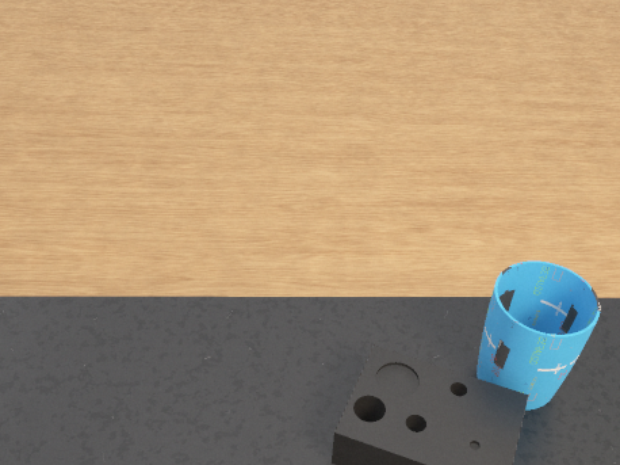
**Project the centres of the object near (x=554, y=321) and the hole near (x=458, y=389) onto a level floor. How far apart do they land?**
3.5in

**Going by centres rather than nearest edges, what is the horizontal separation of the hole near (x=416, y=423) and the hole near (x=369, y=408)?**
1.6in

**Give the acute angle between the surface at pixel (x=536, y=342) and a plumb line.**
1°

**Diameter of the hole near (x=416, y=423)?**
0.7in

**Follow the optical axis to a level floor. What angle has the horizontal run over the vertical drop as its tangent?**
49°

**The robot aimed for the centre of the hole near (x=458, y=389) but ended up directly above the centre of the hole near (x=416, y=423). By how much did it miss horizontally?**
2.2in

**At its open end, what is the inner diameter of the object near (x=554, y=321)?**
3.4in

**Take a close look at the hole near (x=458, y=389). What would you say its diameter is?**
0.6in

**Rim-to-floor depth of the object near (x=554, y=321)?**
4.1in

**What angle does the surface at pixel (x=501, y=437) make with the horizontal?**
0°

